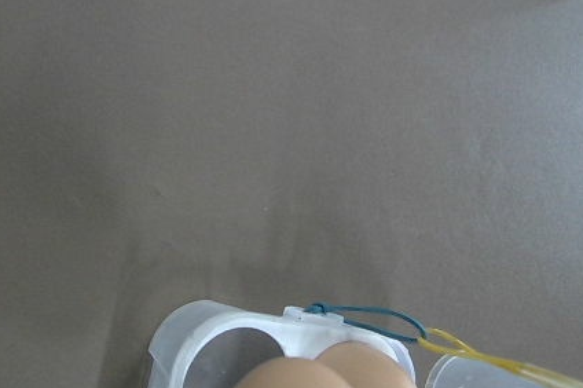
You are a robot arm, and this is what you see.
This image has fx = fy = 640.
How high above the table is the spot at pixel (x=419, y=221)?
0 mm

